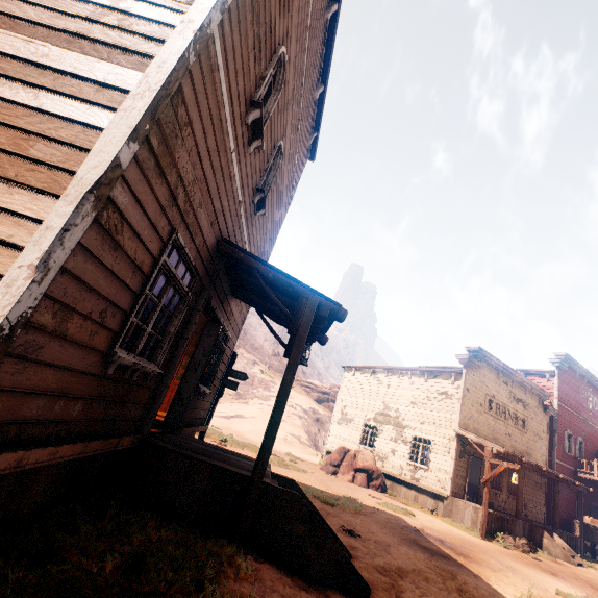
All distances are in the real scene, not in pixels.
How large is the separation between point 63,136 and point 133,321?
190cm

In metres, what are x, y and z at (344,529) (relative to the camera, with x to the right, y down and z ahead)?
(1.01, 5.18, 7.59)

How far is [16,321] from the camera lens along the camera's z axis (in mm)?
2078

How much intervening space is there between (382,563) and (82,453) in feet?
19.3

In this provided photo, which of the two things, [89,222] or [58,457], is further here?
[58,457]

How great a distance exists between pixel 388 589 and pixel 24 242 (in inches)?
254

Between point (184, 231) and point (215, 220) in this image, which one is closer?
point (184, 231)

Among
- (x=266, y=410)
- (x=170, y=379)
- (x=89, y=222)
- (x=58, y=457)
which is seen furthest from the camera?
(x=266, y=410)

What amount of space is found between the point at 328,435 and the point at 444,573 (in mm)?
18675

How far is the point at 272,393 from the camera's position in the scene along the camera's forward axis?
40819 millimetres

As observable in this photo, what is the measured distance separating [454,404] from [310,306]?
53.9ft

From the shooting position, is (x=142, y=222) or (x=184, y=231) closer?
(x=142, y=222)

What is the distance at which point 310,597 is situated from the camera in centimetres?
393

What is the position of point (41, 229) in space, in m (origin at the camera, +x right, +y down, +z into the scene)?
(-1.70, -0.46, 2.19)

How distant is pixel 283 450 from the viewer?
76.9 feet

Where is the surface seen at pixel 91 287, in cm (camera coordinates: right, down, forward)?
(-169, -10, 270)

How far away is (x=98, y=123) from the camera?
2536mm

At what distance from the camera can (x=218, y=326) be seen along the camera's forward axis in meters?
6.96

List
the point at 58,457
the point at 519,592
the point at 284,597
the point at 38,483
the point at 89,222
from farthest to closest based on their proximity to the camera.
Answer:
the point at 519,592
the point at 284,597
the point at 38,483
the point at 58,457
the point at 89,222

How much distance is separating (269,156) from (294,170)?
3749 millimetres

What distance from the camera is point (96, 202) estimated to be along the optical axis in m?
2.41

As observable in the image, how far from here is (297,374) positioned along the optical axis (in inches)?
2312

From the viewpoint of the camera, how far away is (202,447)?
18.1 feet
